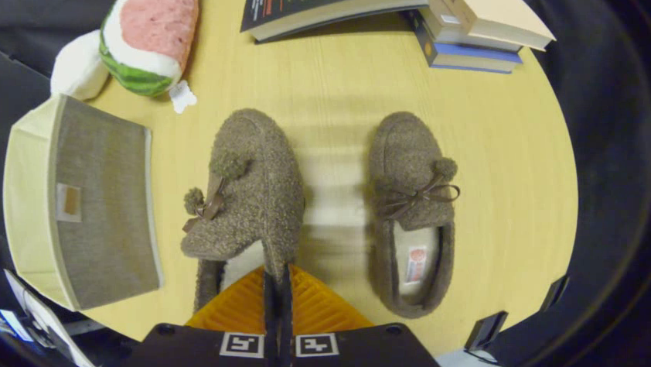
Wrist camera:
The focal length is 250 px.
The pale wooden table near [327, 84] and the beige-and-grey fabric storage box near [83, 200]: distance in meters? roughly 0.342 meters
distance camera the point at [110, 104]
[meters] Roughly 0.318 meters from the viewpoint.
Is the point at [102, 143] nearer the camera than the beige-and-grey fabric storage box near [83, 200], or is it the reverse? That would be the beige-and-grey fabric storage box near [83, 200].
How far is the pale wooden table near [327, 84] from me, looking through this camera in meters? Somewhere near 0.303 meters.
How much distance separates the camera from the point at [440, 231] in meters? 0.223 meters, roughly.
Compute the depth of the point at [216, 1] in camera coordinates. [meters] 0.333 meters, roughly.
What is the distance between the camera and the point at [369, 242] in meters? That's 0.269 meters.
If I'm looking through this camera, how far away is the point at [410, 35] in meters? It's about 0.306 meters away.
